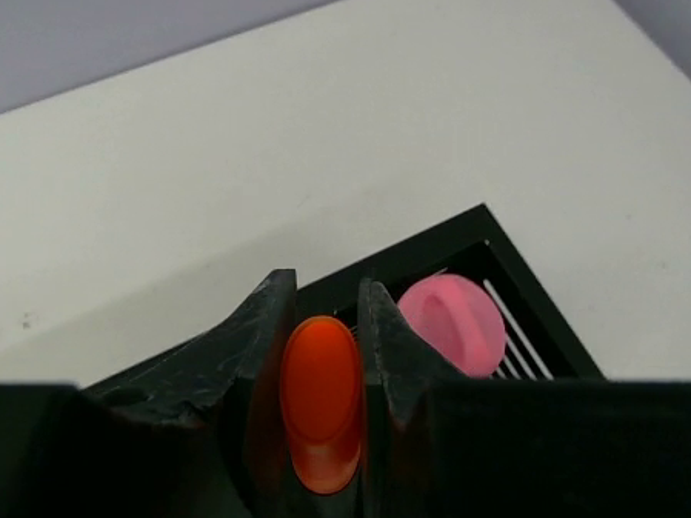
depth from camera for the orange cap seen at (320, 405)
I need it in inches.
4.4 inches

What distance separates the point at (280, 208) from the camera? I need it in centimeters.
39.2 centimeters

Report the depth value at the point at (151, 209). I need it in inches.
14.9 inches

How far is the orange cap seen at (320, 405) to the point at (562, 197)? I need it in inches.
14.1 inches

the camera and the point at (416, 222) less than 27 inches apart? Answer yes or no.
yes

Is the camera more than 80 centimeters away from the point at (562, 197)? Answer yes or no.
no

